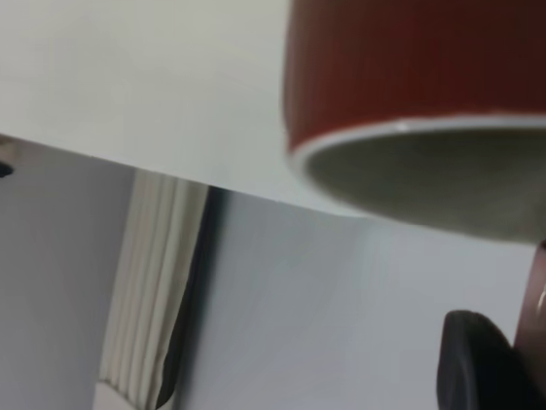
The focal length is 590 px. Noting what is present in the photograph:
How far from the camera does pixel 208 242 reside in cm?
109.9

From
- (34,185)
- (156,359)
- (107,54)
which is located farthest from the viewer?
(34,185)

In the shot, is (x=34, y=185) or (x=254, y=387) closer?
(x=254, y=387)

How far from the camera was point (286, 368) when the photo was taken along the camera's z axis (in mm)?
780

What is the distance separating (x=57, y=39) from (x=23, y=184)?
0.973m

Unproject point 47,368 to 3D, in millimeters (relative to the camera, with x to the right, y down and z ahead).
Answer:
(-472, 343, 1262)

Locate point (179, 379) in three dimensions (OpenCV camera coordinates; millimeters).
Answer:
(-173, 324, 1109)

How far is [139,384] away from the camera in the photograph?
1075 mm

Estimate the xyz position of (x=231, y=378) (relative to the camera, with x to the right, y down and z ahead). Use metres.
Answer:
(-0.065, 0.269, 0.924)

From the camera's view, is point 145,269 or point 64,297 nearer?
point 145,269

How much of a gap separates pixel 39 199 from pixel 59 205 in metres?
0.040

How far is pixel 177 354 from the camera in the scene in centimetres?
109.7

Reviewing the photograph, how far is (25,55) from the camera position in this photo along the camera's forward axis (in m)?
0.354

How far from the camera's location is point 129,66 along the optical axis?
34.8 cm

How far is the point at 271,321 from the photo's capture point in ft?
2.746

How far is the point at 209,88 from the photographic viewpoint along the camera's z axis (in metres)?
0.357

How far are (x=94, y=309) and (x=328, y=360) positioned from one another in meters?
0.749

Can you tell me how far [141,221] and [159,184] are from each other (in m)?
0.081

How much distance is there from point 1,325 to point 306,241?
0.758 metres

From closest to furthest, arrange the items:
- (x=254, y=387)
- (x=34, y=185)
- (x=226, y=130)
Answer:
(x=226, y=130)
(x=254, y=387)
(x=34, y=185)

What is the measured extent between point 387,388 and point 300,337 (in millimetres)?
186

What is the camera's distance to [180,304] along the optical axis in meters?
1.076

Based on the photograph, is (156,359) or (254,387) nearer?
(254,387)
